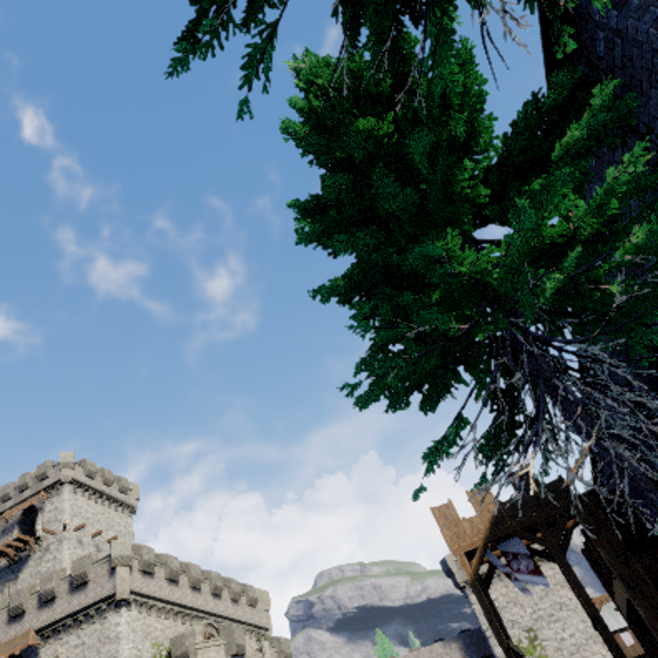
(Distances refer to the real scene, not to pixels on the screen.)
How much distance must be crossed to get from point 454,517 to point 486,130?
73.3ft

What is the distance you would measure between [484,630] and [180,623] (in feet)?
103

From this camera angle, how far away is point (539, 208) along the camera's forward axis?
238 inches

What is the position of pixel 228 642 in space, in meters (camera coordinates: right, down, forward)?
(-7.06, 21.66, 34.55)

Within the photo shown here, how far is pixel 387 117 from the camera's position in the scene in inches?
364

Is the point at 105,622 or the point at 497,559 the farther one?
the point at 105,622

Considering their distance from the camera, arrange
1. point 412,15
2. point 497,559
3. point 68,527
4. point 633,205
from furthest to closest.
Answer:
1. point 68,527
2. point 497,559
3. point 633,205
4. point 412,15

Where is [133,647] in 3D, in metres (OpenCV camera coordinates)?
(-12.55, 20.38, 31.23)

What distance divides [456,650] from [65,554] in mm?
40055

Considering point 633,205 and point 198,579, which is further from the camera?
point 198,579

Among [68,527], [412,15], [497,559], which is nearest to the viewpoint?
[412,15]

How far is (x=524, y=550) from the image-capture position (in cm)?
2505

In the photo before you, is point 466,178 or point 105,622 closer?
point 466,178

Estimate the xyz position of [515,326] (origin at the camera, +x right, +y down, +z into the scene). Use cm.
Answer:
(249, 1, 772)

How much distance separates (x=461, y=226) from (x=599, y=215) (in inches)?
85.9

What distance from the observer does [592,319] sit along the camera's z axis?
7300mm

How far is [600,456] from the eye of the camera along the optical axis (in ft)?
22.4

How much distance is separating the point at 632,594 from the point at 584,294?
4.58 metres

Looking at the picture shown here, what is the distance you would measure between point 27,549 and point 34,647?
1434cm

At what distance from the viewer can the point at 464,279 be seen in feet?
24.6

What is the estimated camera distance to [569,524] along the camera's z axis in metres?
26.9

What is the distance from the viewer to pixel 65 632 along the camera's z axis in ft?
108

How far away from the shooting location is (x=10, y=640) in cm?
3359
